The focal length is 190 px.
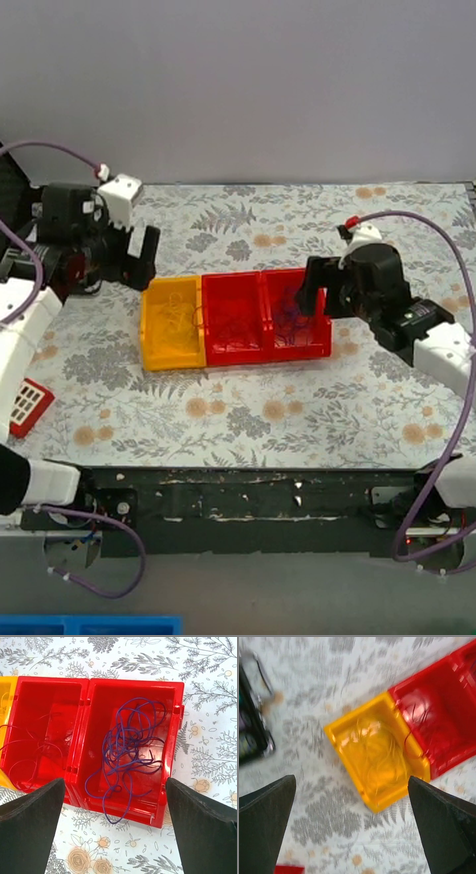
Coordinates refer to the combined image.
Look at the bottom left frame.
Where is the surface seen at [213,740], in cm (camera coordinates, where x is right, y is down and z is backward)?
(13.6, -2.1, -27.7)

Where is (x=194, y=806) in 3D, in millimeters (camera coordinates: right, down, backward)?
(38, 25, -96)

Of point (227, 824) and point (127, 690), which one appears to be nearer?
point (227, 824)

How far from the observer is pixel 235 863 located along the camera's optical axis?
0.213 feet

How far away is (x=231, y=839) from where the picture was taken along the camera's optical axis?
0.213ft

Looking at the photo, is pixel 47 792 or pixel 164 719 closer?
pixel 47 792

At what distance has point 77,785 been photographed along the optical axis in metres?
0.243

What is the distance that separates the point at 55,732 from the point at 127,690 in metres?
0.163

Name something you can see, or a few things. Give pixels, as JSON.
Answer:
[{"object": "red wire", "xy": [17, 740]}, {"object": "purple wire", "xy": [129, 743]}]

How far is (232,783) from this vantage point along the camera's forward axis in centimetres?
26.4

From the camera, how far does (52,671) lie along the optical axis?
0.371 m

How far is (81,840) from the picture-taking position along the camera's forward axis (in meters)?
0.315

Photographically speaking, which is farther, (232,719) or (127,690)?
(232,719)

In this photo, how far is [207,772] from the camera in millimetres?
275

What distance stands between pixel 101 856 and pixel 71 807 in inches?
3.65

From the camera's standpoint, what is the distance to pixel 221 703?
28.0 cm

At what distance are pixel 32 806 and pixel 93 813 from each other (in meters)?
0.232

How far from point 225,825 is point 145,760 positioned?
22.9cm
